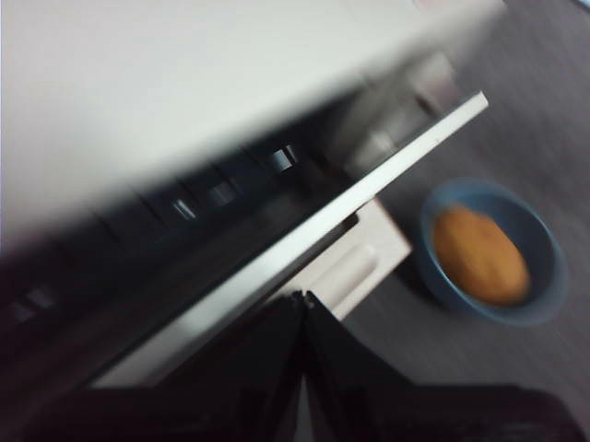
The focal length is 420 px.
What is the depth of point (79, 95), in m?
0.133
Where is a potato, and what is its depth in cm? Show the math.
Location: (477, 257)
Endpoints: (441, 213), (517, 303)
Span in pixels = √((517 - 441)² + (303 - 213)²) = 118 px
Real span ≈ 9.3 cm
Distance = focal length × real span / span in pixels = 420 × 9.3 / 118 = 33.1 cm
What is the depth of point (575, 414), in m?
0.336
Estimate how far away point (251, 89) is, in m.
0.149
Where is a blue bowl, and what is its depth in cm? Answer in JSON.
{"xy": [519, 221], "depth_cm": 37.3}
